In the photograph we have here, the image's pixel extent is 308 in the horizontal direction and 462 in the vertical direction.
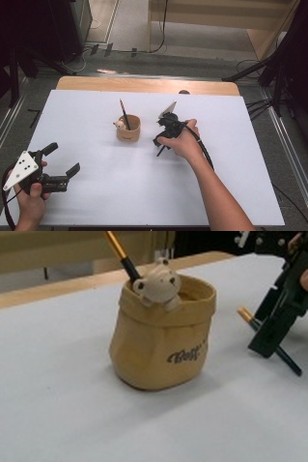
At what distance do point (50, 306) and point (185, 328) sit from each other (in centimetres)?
22.1

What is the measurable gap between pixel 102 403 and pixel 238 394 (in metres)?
0.114

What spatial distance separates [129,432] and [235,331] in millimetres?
208

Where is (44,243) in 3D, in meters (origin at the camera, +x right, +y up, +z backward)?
(-0.515, 0.482, -1.648)

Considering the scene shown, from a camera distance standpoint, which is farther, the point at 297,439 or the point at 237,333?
the point at 237,333

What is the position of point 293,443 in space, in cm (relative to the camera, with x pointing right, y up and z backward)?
(9.7, -6.8, -26.3)

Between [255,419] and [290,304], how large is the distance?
114 millimetres

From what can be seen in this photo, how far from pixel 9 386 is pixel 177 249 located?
1.457 metres

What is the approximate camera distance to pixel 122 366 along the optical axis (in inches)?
11.64

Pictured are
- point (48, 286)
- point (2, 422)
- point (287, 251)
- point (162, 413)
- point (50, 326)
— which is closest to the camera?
point (2, 422)

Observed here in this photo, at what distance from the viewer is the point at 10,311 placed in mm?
415

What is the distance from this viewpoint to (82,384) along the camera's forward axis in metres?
0.301

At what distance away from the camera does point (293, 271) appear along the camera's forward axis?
334 mm

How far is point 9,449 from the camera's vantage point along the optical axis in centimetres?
23.0

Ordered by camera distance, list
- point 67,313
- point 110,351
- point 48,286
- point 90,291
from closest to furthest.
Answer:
point 110,351 → point 67,313 → point 90,291 → point 48,286

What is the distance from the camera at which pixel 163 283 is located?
250mm

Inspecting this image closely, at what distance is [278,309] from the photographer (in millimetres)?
341

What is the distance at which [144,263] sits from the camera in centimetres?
207.4

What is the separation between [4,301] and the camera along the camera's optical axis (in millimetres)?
481

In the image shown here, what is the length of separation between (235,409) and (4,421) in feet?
0.577

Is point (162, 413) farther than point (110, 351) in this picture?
No

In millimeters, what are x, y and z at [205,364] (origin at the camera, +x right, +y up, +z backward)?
(47, -17, -347)

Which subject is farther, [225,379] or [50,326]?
[50,326]
